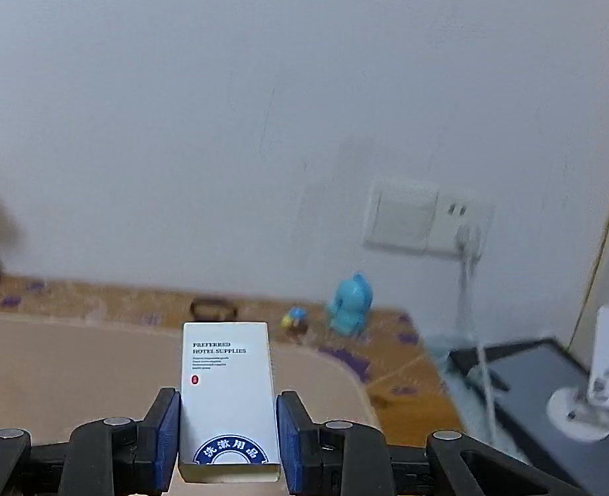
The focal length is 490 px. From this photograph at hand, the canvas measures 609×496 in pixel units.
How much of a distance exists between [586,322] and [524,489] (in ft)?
2.651

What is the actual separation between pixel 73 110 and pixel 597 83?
2.406 ft

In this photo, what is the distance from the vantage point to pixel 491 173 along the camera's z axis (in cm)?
64.9

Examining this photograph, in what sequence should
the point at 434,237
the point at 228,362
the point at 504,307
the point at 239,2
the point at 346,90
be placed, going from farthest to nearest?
the point at 504,307, the point at 434,237, the point at 346,90, the point at 239,2, the point at 228,362

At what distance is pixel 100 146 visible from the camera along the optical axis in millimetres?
581

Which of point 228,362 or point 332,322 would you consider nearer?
point 228,362

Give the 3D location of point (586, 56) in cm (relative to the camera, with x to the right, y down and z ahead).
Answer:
(41.9, -28.2, 60.0)

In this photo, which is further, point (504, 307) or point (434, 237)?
point (504, 307)

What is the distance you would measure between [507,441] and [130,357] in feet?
1.496

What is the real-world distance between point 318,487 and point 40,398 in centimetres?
30.4

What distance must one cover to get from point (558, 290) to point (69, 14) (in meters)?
0.810

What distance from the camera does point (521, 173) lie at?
65.3 centimetres

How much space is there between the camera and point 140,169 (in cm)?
59.8

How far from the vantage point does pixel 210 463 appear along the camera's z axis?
12.3 centimetres

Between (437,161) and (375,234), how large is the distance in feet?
0.425

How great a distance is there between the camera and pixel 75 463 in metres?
0.073

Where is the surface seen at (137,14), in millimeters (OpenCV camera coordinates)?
(-191, -288, 530)

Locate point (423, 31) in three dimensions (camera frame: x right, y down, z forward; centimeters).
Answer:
(15.7, -27.4, 57.4)

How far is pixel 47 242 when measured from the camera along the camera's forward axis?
0.615m

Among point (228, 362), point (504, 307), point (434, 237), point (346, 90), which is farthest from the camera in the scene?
point (504, 307)

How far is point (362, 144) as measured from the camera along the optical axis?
61.8 centimetres

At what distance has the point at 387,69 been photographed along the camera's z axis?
588mm

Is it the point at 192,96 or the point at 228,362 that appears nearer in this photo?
the point at 228,362
